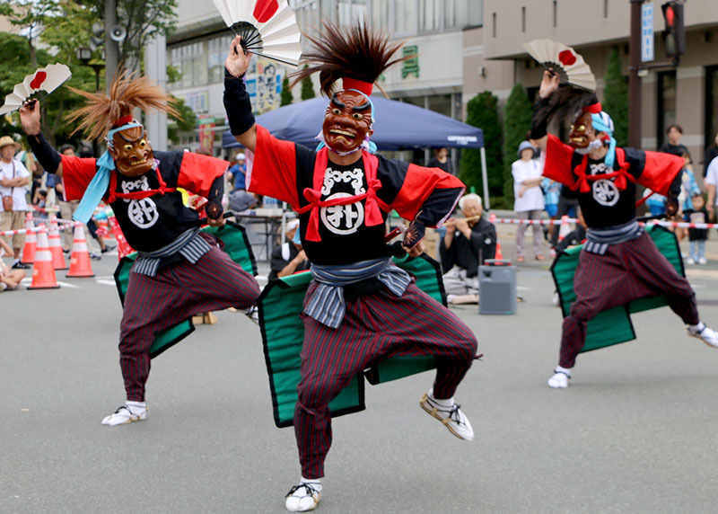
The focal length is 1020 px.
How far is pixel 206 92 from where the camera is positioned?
50812 millimetres

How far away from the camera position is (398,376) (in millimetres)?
4887

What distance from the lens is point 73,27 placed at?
106 feet

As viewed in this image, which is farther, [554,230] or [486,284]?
[554,230]

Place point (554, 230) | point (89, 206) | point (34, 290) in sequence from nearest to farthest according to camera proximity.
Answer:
point (89, 206) < point (34, 290) < point (554, 230)

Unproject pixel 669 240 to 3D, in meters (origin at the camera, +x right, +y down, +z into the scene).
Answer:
(2.29, -0.12, 7.53)

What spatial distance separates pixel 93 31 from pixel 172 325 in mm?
15937

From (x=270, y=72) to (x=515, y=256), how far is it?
1656 cm

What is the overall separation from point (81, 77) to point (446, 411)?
99.1ft

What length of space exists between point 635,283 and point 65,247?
12493mm

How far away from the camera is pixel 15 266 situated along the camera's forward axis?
14.9m

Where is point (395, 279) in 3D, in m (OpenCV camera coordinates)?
(0.16, 0.10, 4.60)

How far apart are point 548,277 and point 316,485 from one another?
959 centimetres

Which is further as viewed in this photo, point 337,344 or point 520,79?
point 520,79

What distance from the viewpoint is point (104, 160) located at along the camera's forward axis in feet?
19.5

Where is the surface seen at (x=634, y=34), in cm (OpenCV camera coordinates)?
(417, -337, 1548)

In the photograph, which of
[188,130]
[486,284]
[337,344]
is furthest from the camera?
[188,130]

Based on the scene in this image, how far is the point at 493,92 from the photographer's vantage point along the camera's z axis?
1110 inches

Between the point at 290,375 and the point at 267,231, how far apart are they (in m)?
11.5

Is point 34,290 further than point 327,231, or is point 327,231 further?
point 34,290

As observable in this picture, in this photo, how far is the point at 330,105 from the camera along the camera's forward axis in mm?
4574

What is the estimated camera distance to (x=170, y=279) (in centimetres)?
607

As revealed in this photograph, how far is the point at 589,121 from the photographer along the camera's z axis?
6.74 metres
